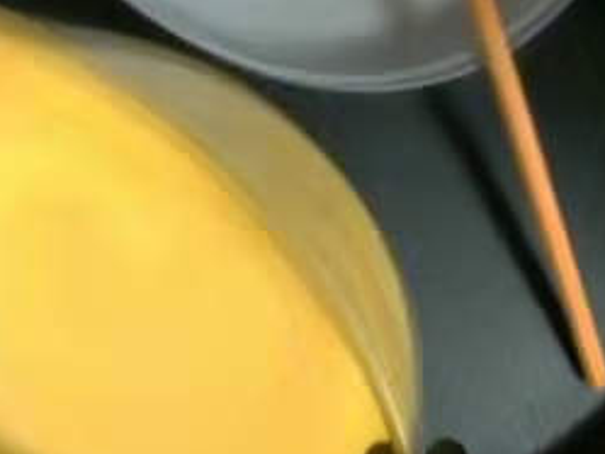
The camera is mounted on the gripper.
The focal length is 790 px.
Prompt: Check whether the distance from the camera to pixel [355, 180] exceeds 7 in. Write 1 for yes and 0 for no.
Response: 1

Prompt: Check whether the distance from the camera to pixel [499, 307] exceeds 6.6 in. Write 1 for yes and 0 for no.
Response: 1

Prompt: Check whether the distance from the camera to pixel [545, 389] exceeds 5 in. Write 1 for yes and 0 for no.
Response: 1

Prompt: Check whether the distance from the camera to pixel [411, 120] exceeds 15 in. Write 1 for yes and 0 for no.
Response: 0

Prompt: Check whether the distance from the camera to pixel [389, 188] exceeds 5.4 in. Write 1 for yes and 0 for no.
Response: 1

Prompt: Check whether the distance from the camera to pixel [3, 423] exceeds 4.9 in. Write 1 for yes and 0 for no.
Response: 1

